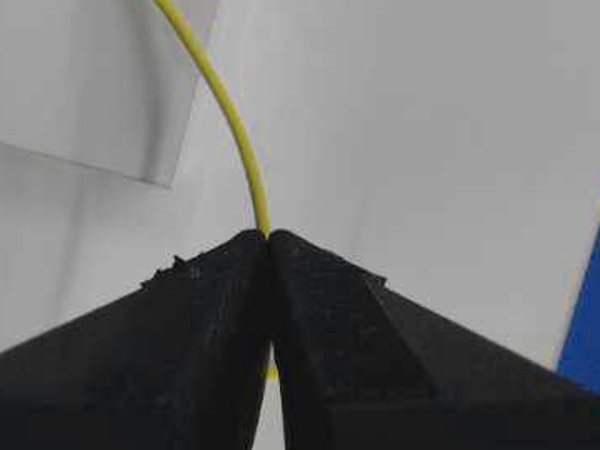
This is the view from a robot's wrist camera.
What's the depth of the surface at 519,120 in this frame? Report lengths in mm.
About 225 mm
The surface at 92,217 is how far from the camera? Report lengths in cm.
About 21 cm
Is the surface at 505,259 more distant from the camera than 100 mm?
Yes
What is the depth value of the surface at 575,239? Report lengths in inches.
About 9 in
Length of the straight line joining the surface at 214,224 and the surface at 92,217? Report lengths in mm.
About 25 mm
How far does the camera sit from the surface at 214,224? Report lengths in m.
About 0.22 m
